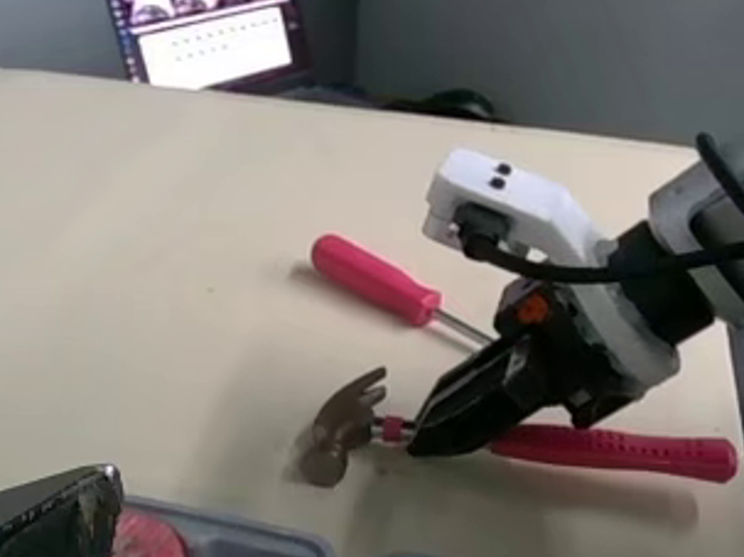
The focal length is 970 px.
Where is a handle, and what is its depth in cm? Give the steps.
Location: (708, 460)
Opposite edges: (492, 445), (737, 461)
Span in the image = √((737 - 492)² + (461 - 445)²) = 246 px
Actual span ≈ 9.8 cm
Distance = focal length · actual span / span in the image = 970 · 9.8 / 246 = 38.6 cm
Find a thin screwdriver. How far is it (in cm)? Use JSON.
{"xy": [342, 261], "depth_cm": 52.3}
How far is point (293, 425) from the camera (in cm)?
43.5
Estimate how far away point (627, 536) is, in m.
0.383
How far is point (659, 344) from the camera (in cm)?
36.6
